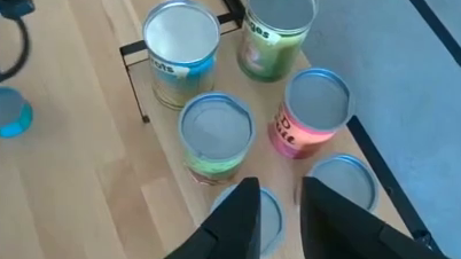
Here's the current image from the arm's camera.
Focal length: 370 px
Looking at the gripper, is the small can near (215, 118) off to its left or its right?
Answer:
Left.
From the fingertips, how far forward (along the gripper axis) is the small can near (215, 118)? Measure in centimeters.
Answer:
21 centimetres.
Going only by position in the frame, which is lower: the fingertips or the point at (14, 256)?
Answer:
The point at (14, 256).
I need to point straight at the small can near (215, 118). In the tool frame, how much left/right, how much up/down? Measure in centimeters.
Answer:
3 centimetres to the left, then 4 centimetres down.
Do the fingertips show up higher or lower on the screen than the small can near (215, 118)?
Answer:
Lower.
